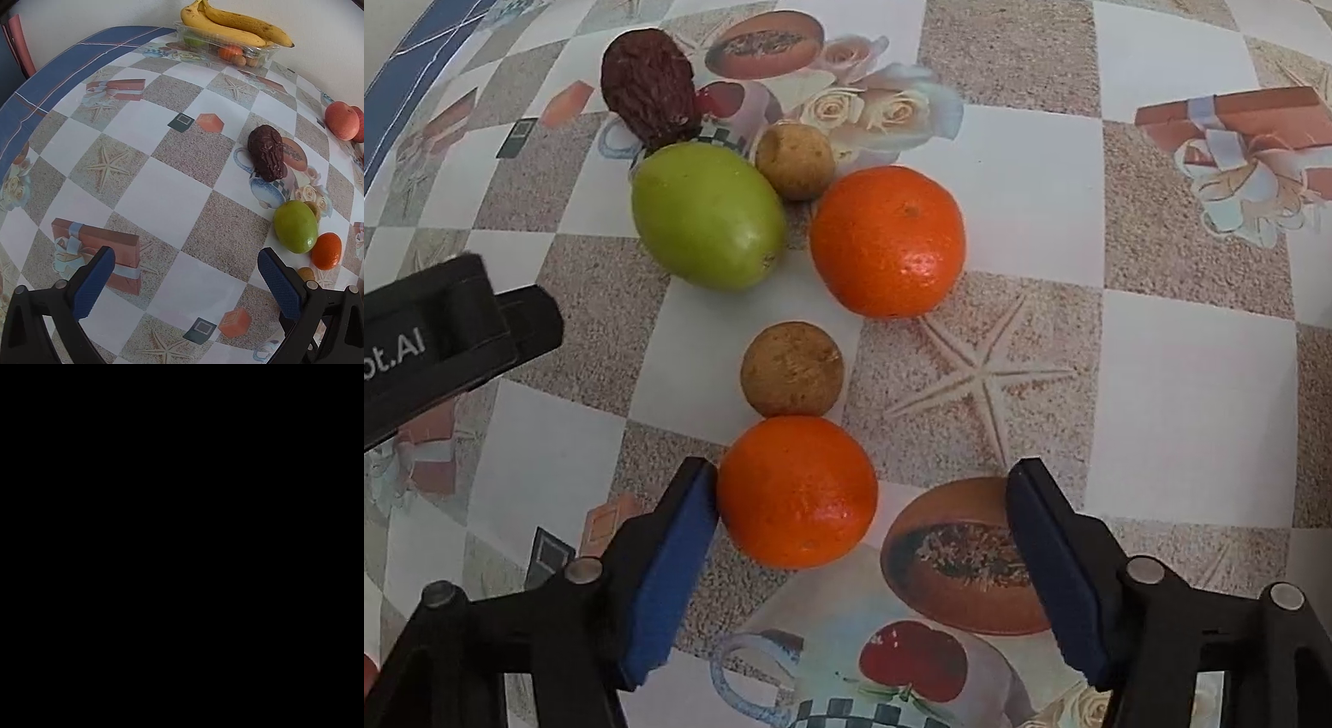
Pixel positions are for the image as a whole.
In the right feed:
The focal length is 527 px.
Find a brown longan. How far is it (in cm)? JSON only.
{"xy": [791, 368], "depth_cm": 12.2}
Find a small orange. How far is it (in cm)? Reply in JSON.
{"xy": [796, 494], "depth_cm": 10.5}
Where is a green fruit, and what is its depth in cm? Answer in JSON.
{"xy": [708, 214], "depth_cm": 13.1}
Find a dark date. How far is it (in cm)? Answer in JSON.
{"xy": [650, 86], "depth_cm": 16.5}
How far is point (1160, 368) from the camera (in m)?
0.12
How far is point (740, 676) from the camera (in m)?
0.12
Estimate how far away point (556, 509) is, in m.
0.14
